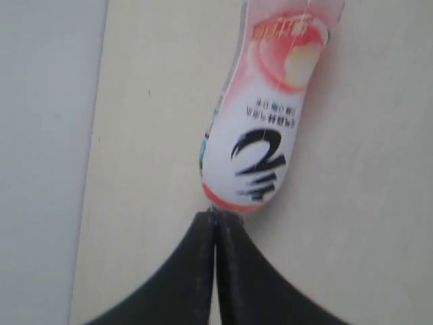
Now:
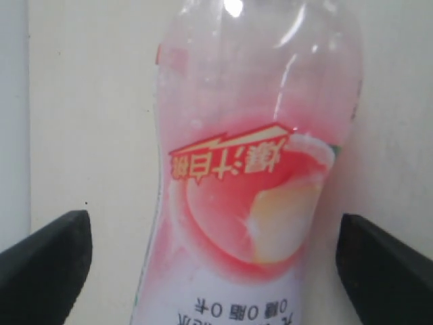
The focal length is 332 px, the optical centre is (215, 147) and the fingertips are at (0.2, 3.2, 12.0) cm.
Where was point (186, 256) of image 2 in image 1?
[253, 79]
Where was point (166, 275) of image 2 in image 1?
[242, 88]
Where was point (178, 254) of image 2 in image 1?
[249, 78]
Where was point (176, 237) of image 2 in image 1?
[249, 70]
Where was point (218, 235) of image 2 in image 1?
[271, 69]
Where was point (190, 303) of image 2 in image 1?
[253, 101]
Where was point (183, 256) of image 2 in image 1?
[252, 78]
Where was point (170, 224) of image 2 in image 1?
[246, 64]
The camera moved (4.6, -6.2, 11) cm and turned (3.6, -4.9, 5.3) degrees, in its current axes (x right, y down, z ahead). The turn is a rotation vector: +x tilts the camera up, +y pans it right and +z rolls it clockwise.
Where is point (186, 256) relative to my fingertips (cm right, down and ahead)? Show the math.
In image 1: (253, 79)
Lens distortion: small
Without the rotation = (253, 79) rotated by (-3.6, 4.9, -5.3) degrees = (276, 95)
Shift in y = 95 - 256 = -161 px
Pixels from centre = 95 - 147 = -52 px
Depth = (focal length · move down - pixels from centre · move ahead) / shift = (332 · (-6.2) - (-52) · 11) / (-161) = (-2058.4 - (-572)) / (-161) = -1486.4 / (-161) = 9.2 cm
Right of the camera = (x - centre x) · depth / focal length = (186 - 215) · 9.2 / 332 = -0.8 cm
Down from the camera = (y - centre y) · depth / focal length = (256 - 147) · 9.2 / 332 = 3.0 cm
Offset = (right, down, depth) - fingertips = (-0.8, 3.0, 9.2) - (0.2, 3.2, 12.0) = (-1.0, -0.2, -2.8) cm
Would the fingertips close on that exact spot? maybe
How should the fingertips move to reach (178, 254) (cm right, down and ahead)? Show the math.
In image 1: (249, 78)
Lens distortion: small
Without the rotation = (249, 78) rotated by (-3.6, 4.9, -5.3) degrees = (272, 95)
Shift in y = 95 - 254 = -159 px
Pixels from centre = 95 - 147 = -52 px
Depth = (focal length · move down - pixels from centre · move ahead) / shift = (332 · (-6.2) - (-52) · 11) / (-159) = (-2058.4 - (-572)) / (-159) = -1486.4 / (-159) = 9.3 cm
Right of the camera = (x - centre x) · depth / focal length = (178 - 215) · 9.3 / 332 = -1.0 cm
Down from the camera = (y - centre y) · depth / focal length = (254 - 147) · 9.3 / 332 = 3.0 cm
Offset = (right, down, depth) - fingertips = (-1.0, 3.0, 9.3) - (0.2, 3.2, 12.0) = (-1.2, -0.2, -2.7) cm
Would the fingertips close on that exact spot? maybe
